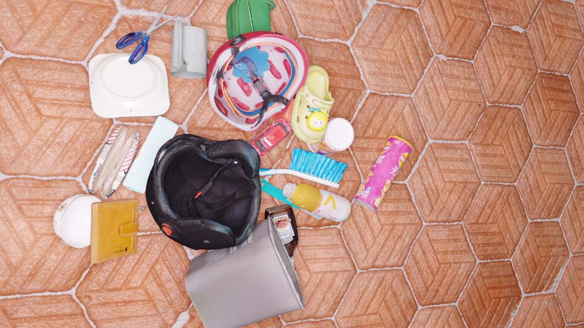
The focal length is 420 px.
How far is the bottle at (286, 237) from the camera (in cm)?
108.3
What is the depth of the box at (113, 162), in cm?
91.9
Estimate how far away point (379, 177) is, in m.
1.129
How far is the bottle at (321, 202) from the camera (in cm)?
109.3
